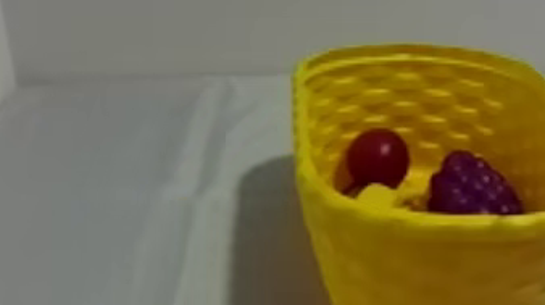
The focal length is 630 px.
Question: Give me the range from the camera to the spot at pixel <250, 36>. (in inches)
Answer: 27 in.

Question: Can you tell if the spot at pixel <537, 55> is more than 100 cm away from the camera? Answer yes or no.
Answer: No.

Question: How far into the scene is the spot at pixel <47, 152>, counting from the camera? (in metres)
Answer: 0.58 m.

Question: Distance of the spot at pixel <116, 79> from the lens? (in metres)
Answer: 0.71 m.

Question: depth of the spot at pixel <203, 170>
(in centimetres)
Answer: 53 cm.

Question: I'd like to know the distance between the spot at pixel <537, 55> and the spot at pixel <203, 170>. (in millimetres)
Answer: 411 mm.

